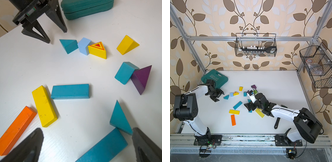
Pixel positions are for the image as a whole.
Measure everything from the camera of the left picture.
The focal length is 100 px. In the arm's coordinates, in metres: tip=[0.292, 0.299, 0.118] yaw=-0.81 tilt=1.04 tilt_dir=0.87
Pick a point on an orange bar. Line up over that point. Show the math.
Orange bar: at (15, 130)
Spot straight below the gripper: (96, 139)
Gap right in the image ~ -0.172 m
Gap up in the image ~ 0.015 m
Image right, in the arm's axes = (cos(yaw), sin(yaw)) = (cos(-0.81), sin(-0.81)) = (0.689, -0.724)
Image up, in the arm's axes = (-sin(yaw), cos(yaw)) = (0.724, 0.689)
Move = gap right * image right + gap up * image up = -0.172 * (0.689, -0.724) + 0.015 * (0.724, 0.689) = (-0.108, 0.135) m
New position = tip + move = (0.292, 0.299) + (-0.108, 0.135) = (0.184, 0.434) m
Distance to move = sqrt((-0.108)**2 + 0.135**2) = 0.173 m
Lined up already (within 0.02 m)? 0.173 >= 0.02, so no
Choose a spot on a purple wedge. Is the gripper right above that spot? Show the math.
Purple wedge: at (141, 78)
Spot straight below the gripper: (96, 139)
Gap right in the image ~ 0.097 m
Gap up in the image ~ 0.099 m
Image right, in the arm's axes = (cos(yaw), sin(yaw)) = (cos(-0.81), sin(-0.81)) = (0.689, -0.724)
Image up, in the arm's axes = (-sin(yaw), cos(yaw)) = (0.724, 0.689)
Move = gap right * image right + gap up * image up = 0.097 * (0.689, -0.724) + 0.099 * (0.724, 0.689) = (0.139, -0.002) m
New position = tip + move = (0.292, 0.299) + (0.139, -0.002) = (0.431, 0.297) m
Distance to move = sqrt(0.139**2 + (-0.002)**2) = 0.139 m
Lined up (within 0.02 m)? 0.139 >= 0.02, so no
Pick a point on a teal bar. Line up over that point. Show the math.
Teal bar: at (70, 91)
Spot straight below the gripper: (96, 139)
Gap right in the image ~ -0.054 m
Gap up in the image ~ 0.090 m
Image right, in the arm's axes = (cos(yaw), sin(yaw)) = (cos(-0.81), sin(-0.81)) = (0.689, -0.724)
Image up, in the arm's axes = (-sin(yaw), cos(yaw)) = (0.724, 0.689)
Move = gap right * image right + gap up * image up = -0.054 * (0.689, -0.724) + 0.090 * (0.724, 0.689) = (0.028, 0.101) m
New position = tip + move = (0.292, 0.299) + (0.028, 0.101) = (0.320, 0.400) m
Distance to move = sqrt(0.028**2 + 0.101**2) = 0.105 m
Lined up already (within 0.02 m)? 0.105 >= 0.02, so no
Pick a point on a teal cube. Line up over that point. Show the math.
Teal cube: at (125, 73)
Spot straight below the gripper: (96, 139)
Gap right in the image ~ 0.072 m
Gap up in the image ~ 0.121 m
Image right, in the arm's axes = (cos(yaw), sin(yaw)) = (cos(-0.81), sin(-0.81)) = (0.689, -0.724)
Image up, in the arm's axes = (-sin(yaw), cos(yaw)) = (0.724, 0.689)
Move = gap right * image right + gap up * image up = 0.072 * (0.689, -0.724) + 0.121 * (0.724, 0.689) = (0.137, 0.031) m
New position = tip + move = (0.292, 0.299) + (0.137, 0.031) = (0.429, 0.330) m
Distance to move = sqrt(0.137**2 + 0.031**2) = 0.140 m
Lined up already (within 0.02 m)? 0.140 >= 0.02, so no
